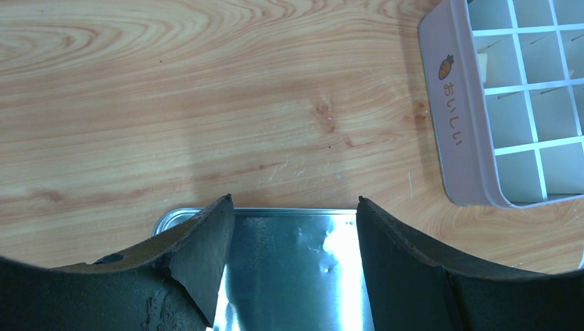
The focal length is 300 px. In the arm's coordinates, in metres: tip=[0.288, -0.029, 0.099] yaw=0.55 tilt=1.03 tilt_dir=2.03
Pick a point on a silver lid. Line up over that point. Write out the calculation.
Silver lid: pixel (296, 269)
Spot straight below the gripper: (277, 204)
Error right in the image ≈ 0.017 m
Error up in the image ≈ -0.050 m
Image right, in the arm's axes = (cos(yaw), sin(yaw)) = (cos(0.55), sin(0.55)) = (0.853, 0.523)
Image up, in the arm's axes = (-sin(yaw), cos(yaw)) = (-0.523, 0.853)
Move = error right * image right + error up * image up = 0.017 * (0.853, 0.523) + (-0.050) * (-0.523, 0.853) = (0.041, -0.034) m
Goal = tip + move = (0.288, -0.029) + (0.041, -0.034) = (0.329, -0.063) m
Distance to move = sqrt(0.041^2 + (-0.034)^2) = 0.053 m
Already lined up (within 0.02 m)? 0.053 >= 0.02, so no
